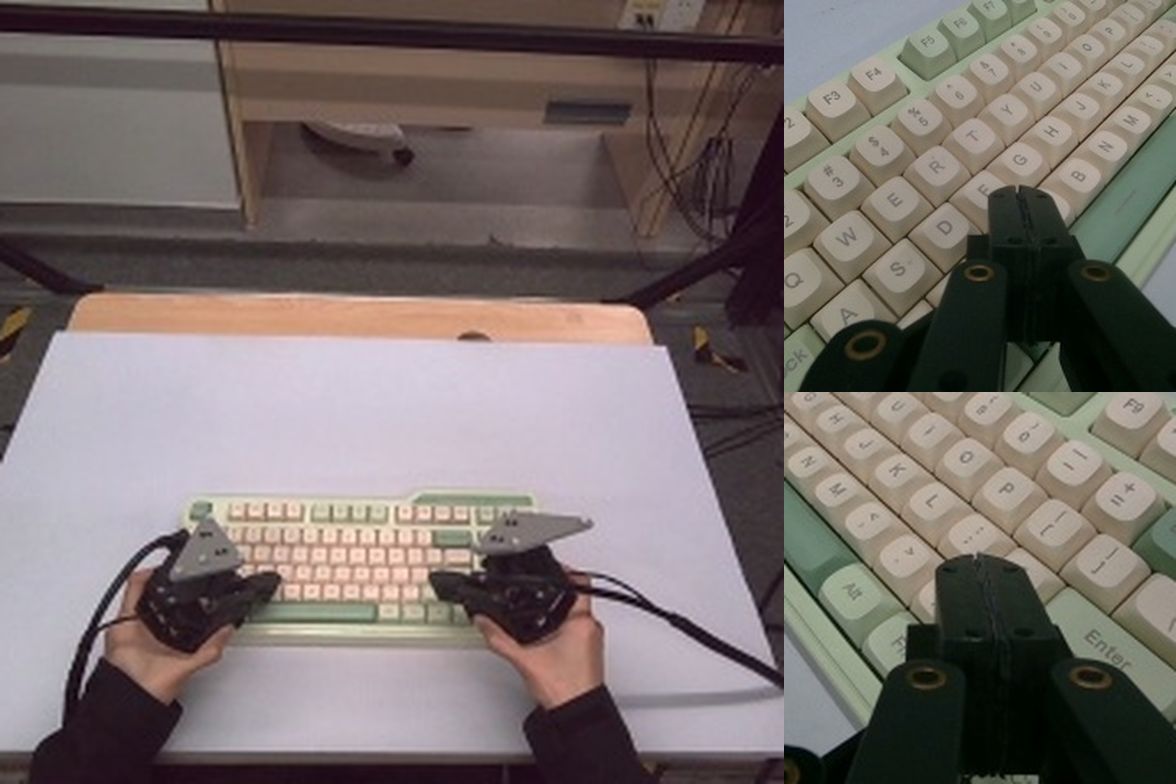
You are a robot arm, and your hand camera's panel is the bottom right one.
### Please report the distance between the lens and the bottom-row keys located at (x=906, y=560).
14.6 centimetres

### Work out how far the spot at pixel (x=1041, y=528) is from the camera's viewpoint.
14.6 centimetres

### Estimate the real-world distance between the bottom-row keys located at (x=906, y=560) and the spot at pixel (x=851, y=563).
1.8 centimetres

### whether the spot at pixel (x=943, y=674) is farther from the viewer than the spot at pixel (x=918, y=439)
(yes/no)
No

